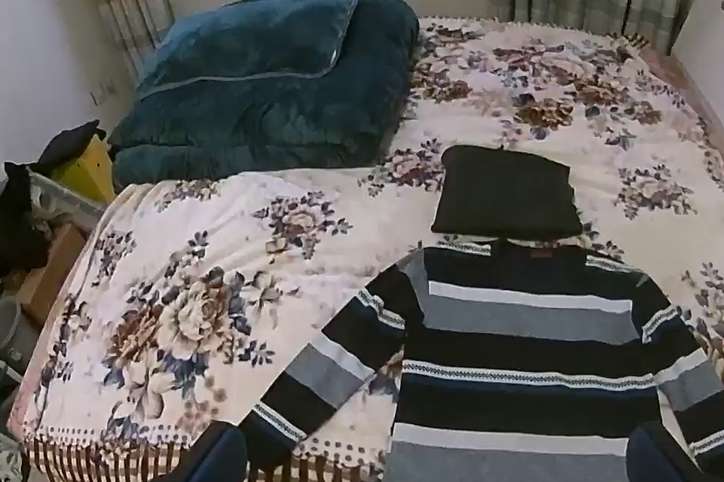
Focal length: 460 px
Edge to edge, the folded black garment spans 27 centimeters.
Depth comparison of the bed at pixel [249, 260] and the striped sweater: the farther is the bed.
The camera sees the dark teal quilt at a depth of 98 centimeters.
